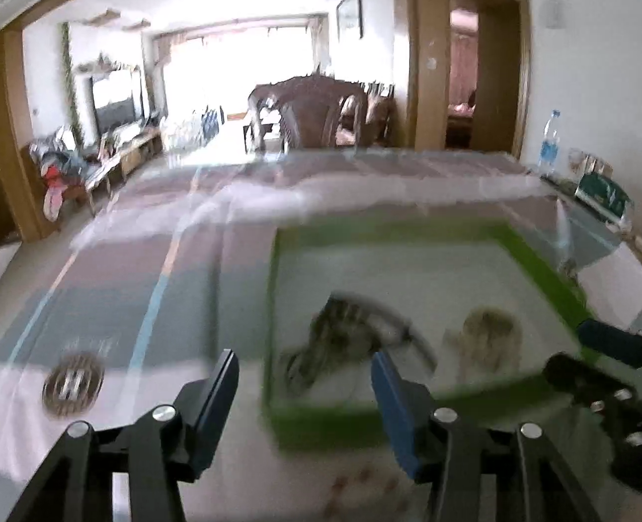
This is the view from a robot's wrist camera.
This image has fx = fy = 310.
How far back is the spot at (479, 121) relative to the spot at (91, 329), as seen by the camera?
A. 47.4 inches B. 69.7 inches C. 102.7 inches D. 32.2 inches
C
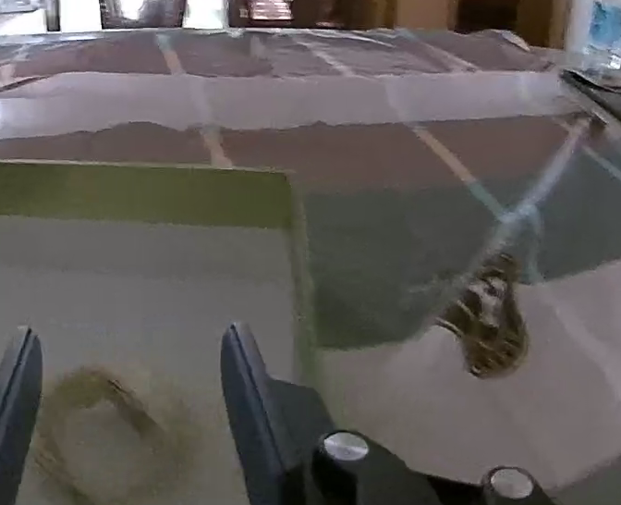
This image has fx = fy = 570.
How far back is the spot at (396, 10) relative to the spot at (196, 156), as seen by the camera?
A. 32.0 inches B. 70.1 inches
B
